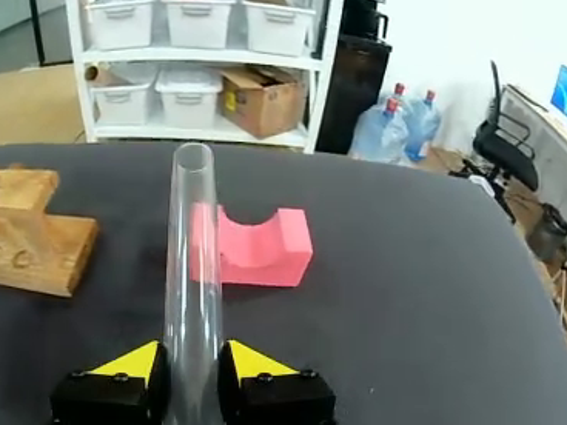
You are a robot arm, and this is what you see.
depth reading for the spot at pixel [401, 117]: 149.9 cm
camera range gap the spot at pixel [26, 125] over the spot at pixel [461, 188]: 119.9 cm
further back: the spot at pixel [244, 180] or the pink block @ [265, 248]: The spot at pixel [244, 180]
camera depth of the spot at pixel [207, 42]: 122.3 cm
the spot at pixel [398, 387] depth: 19.4 cm
camera depth of the spot at pixel [293, 48]: 129.0 cm
